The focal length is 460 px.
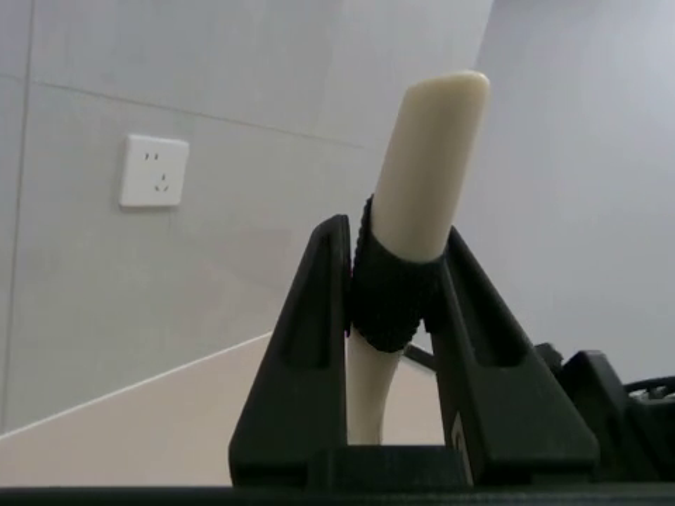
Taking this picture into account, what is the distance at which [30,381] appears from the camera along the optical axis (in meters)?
0.53

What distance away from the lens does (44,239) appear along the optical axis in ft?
1.59

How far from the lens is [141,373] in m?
0.68

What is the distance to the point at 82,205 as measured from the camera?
50.0 centimetres

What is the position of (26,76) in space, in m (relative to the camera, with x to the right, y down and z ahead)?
(-0.272, -0.154, 0.410)

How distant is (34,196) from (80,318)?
0.17 m

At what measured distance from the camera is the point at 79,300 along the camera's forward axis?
551mm

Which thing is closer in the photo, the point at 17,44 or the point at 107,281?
the point at 17,44

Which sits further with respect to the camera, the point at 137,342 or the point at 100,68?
the point at 137,342

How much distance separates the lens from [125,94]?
487 millimetres

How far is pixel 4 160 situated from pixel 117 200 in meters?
0.12

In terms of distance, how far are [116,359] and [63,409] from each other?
0.08m

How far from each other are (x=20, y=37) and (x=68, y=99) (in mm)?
61

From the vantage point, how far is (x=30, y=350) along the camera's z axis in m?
0.52

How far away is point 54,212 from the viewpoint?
1.573ft

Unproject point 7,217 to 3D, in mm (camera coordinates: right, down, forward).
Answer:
(-315, -34, 447)

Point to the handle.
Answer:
(431,141)
